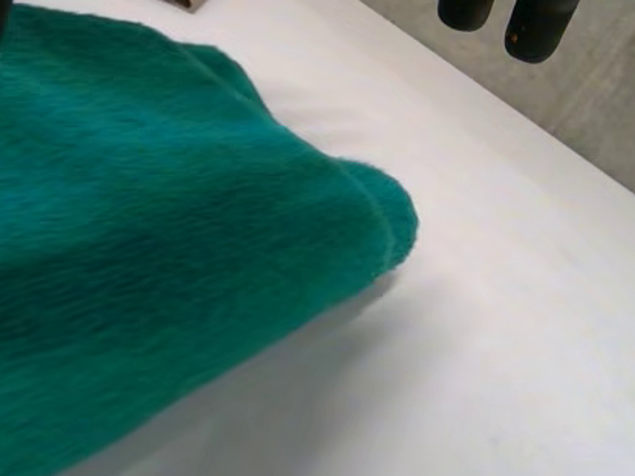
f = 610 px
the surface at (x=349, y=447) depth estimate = 21cm
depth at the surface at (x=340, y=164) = 26cm
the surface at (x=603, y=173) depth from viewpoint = 62cm
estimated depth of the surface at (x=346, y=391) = 22cm
